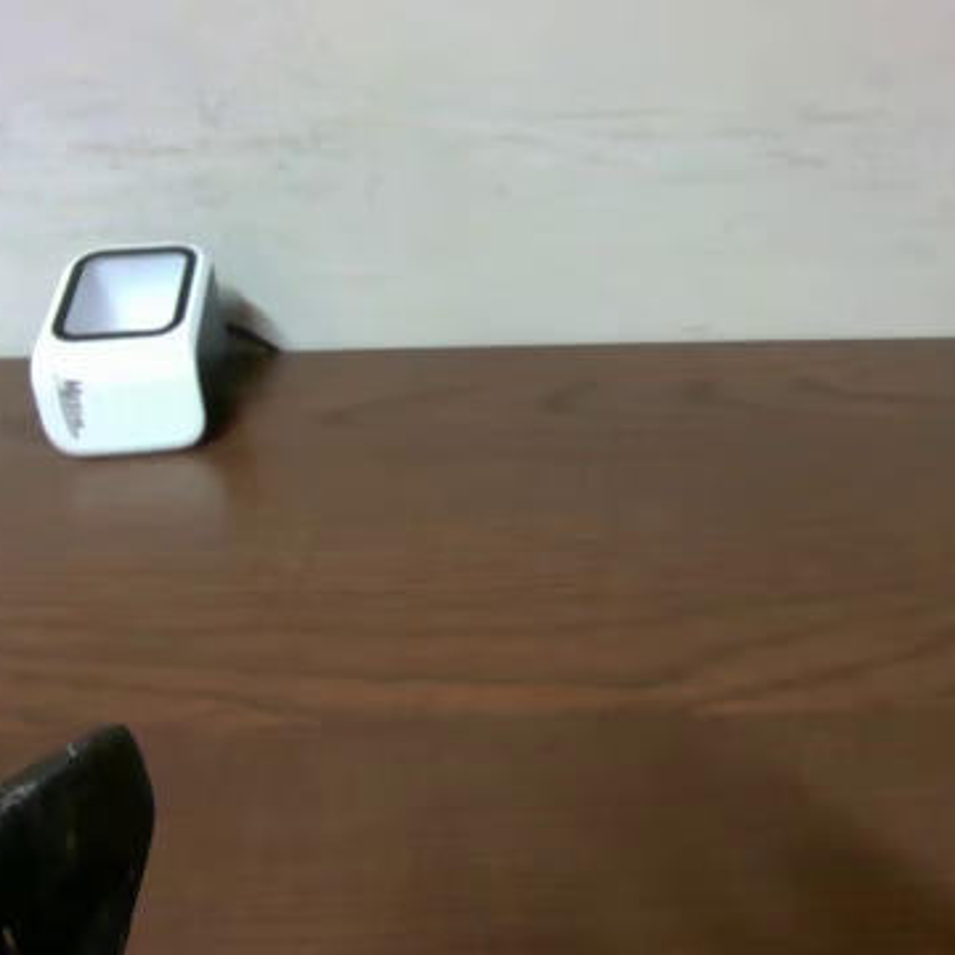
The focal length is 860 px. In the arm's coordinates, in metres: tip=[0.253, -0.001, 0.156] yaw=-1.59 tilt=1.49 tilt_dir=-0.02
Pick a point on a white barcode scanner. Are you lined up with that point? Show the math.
White barcode scanner: at (131, 346)
Where the gripper would land if lowered vertically: below the image
Gap right in the image ≈ -0.239 m
Gap up in the image ≈ 0.369 m
Image right, in the arm's axes = (cos(yaw), sin(yaw)) = (cos(-1.59), sin(-1.59)) = (-0.019, -1.000)
Image up, in the arm's axes = (-sin(yaw), cos(yaw)) = (1.000, -0.019)
Move = gap right * image right + gap up * image up = -0.239 * (-0.019, -1.000) + 0.369 * (1.000, -0.019) = (0.374, 0.232) m
Target = tip + move = (0.253, -0.001) + (0.374, 0.232) = (0.627, 0.231) m
Length of the move = sqrt(0.374^2 + 0.232^2) = 0.440 m
Lined up (within 0.02 m)? 0.440 >= 0.02, so no
